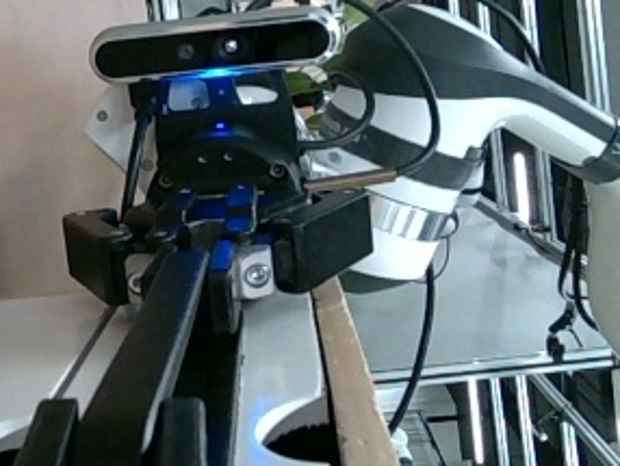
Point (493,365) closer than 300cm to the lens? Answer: yes
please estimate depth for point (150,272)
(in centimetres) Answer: 26.4cm
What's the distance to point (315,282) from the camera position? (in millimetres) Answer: 327mm
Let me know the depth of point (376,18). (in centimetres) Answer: 48.5cm
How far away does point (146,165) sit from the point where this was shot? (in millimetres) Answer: 361mm
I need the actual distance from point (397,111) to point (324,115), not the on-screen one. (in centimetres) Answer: 5.5cm
